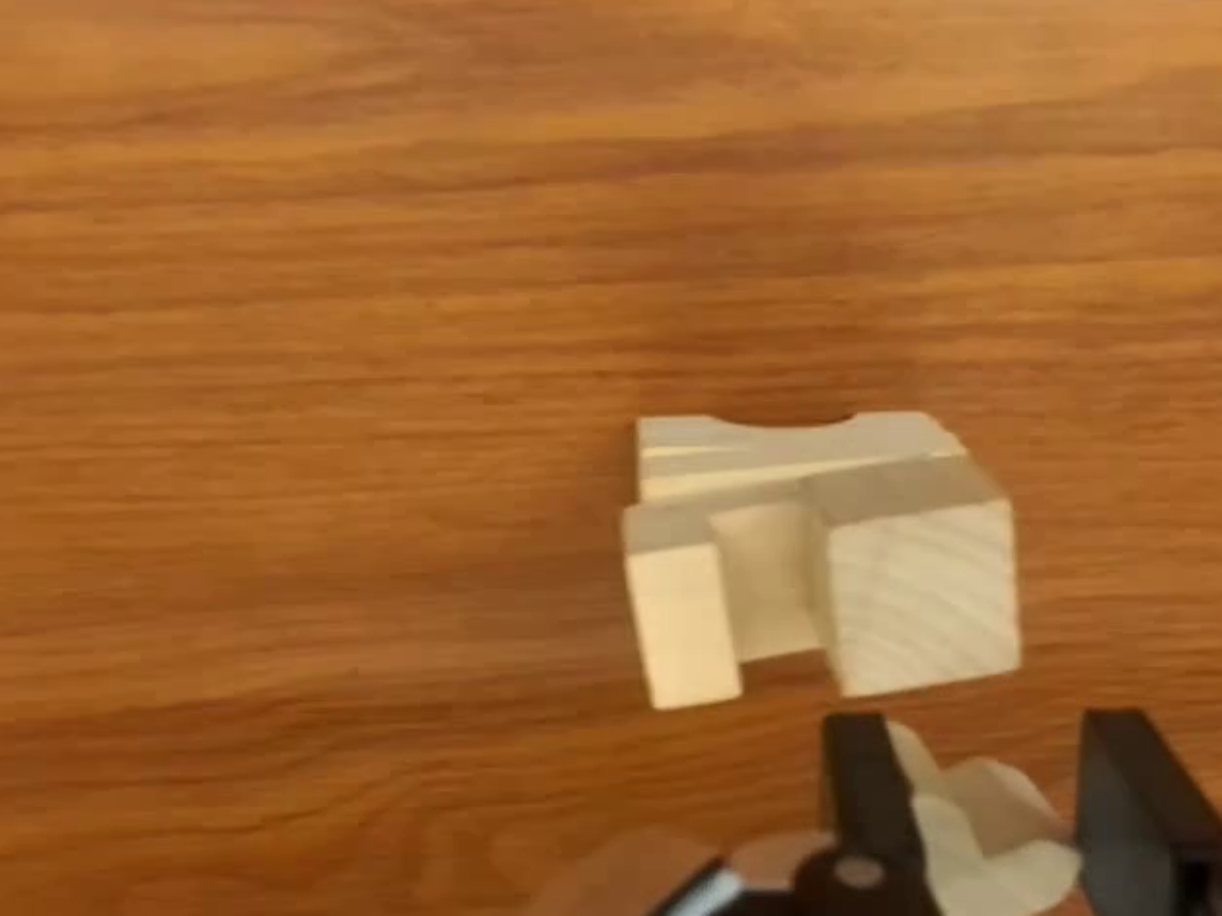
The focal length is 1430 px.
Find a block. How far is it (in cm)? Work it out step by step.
Position in the image: (915, 517)
Opposite edges: (816, 585), (1014, 565)
Apparent size = √((1014 − 816)² + (585 − 565)²) = 199 px
Physical size ≈ 3.0 cm
Distance = focal length × physical size / apparent size = 1430 × 3.0 / 199 = 21.6 cm
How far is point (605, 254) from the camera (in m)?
0.282
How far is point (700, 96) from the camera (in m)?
0.273
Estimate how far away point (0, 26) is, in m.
0.257
